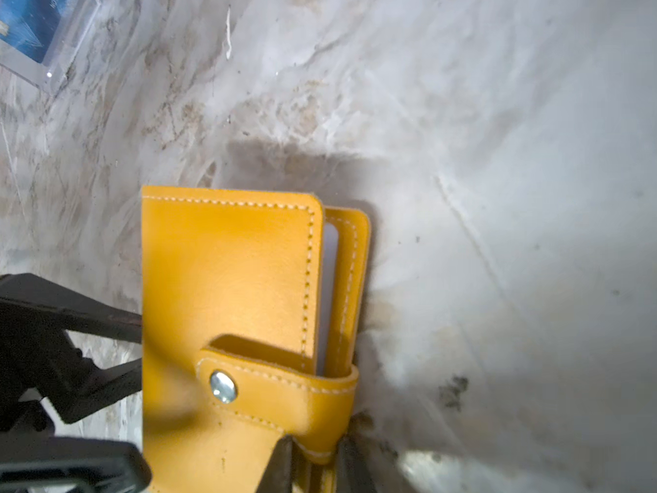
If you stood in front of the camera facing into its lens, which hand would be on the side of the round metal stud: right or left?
Right.

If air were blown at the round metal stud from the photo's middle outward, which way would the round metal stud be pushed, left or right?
Left.

